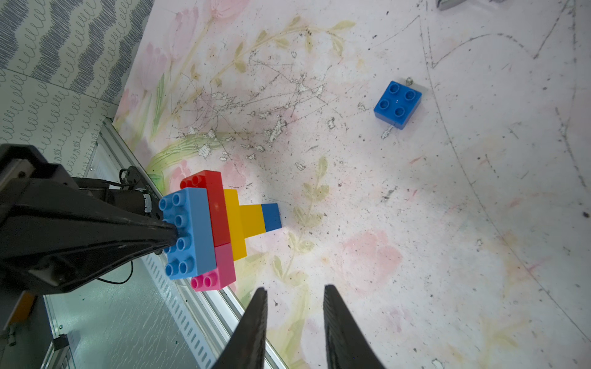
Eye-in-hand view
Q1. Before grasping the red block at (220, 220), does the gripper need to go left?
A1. yes

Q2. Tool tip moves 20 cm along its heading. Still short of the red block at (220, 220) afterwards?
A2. no

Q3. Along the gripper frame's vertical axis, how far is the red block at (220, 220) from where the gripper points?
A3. down: 2.6 cm

